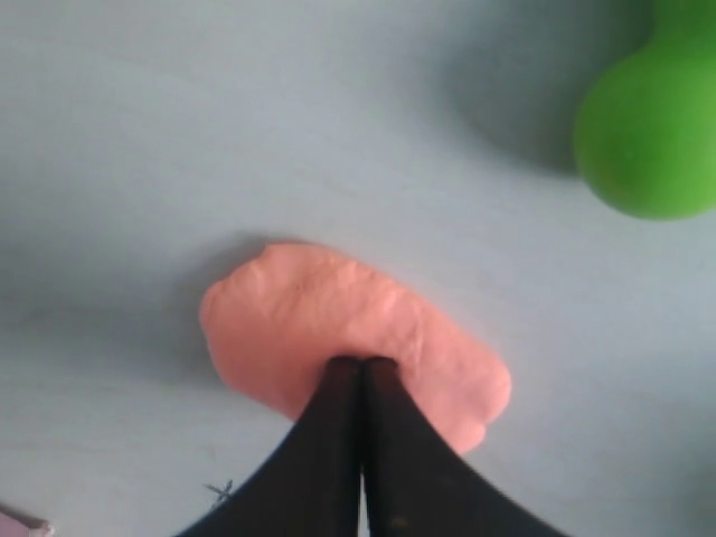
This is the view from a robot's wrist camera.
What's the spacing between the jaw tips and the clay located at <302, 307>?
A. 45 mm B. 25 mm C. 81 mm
B
